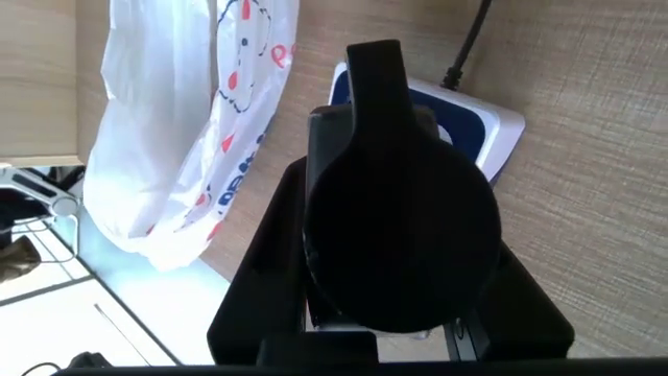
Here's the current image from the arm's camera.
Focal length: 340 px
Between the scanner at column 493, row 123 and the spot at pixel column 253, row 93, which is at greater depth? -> spot at pixel column 253, row 93
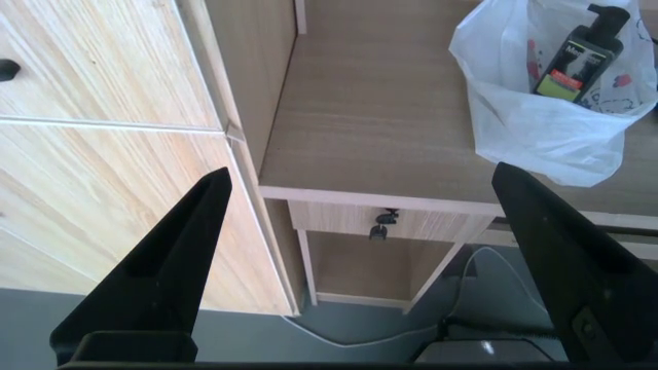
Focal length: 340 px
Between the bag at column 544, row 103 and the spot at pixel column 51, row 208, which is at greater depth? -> spot at pixel column 51, row 208
